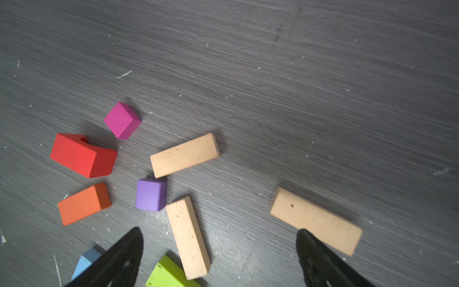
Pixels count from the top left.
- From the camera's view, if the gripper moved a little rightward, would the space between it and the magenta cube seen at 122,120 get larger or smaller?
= larger
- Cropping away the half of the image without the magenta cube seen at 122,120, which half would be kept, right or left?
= left
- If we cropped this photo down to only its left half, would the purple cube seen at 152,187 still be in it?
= yes
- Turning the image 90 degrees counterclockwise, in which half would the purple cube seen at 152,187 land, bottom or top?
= bottom
